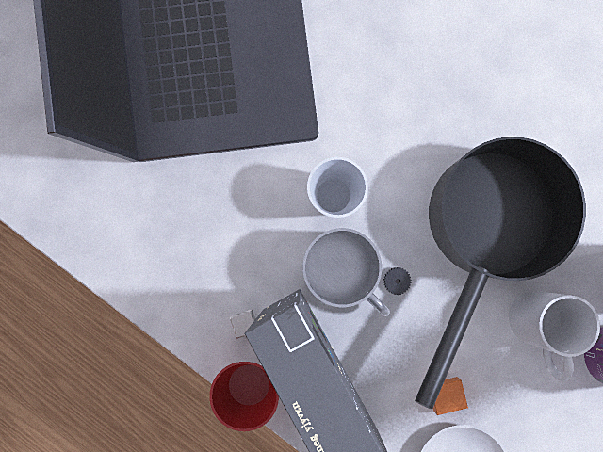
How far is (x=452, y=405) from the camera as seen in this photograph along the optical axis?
84.8 centimetres

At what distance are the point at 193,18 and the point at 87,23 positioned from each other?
0.160 meters

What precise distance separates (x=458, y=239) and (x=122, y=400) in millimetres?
1089

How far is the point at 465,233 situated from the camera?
0.880 m

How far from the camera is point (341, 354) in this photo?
87.6 centimetres

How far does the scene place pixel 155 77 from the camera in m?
0.881

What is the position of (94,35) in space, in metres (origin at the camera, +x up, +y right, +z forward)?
(0.221, -0.240, 0.787)

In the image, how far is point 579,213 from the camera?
0.799 m

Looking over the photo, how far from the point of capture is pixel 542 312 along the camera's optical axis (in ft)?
2.513

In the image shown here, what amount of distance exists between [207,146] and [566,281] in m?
0.500

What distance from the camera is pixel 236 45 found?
0.884 meters

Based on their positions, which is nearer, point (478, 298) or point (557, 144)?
point (478, 298)

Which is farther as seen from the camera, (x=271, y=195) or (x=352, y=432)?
(x=271, y=195)

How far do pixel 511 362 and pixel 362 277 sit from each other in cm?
22.2

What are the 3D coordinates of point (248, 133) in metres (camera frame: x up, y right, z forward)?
(0.120, -0.069, 0.878)

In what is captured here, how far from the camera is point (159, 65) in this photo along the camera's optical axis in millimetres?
883
